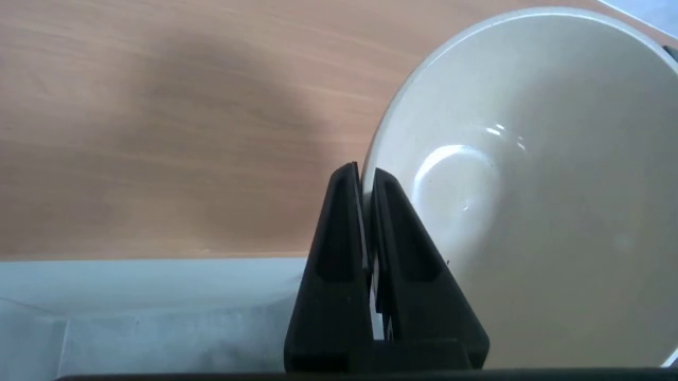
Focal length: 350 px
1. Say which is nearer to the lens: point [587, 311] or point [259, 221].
Point [587, 311] sits closer.
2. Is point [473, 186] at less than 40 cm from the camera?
Yep
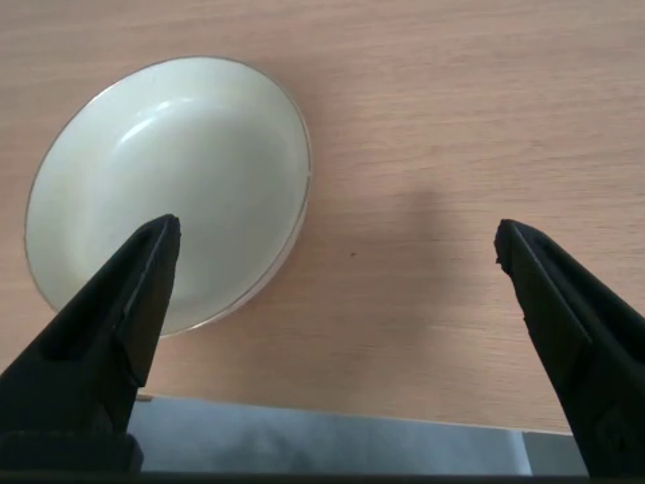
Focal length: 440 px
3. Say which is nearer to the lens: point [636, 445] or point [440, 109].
Point [636, 445] sits closer.
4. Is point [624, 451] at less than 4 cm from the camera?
Nope
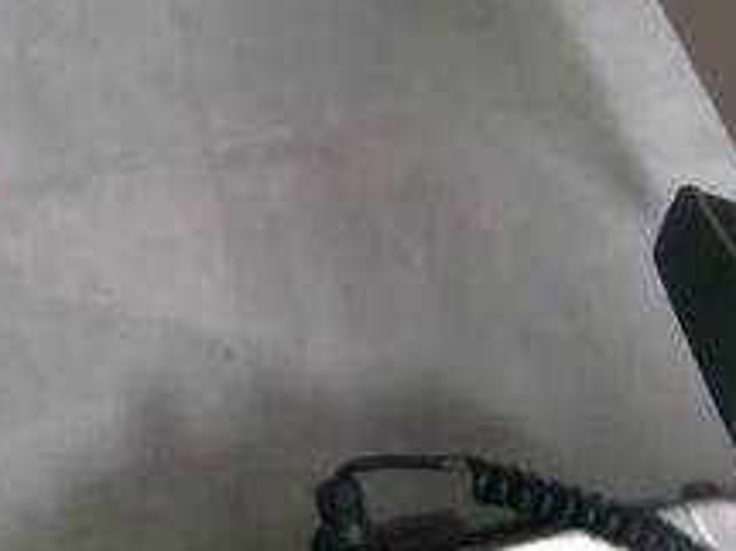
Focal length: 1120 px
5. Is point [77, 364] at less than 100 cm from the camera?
Yep
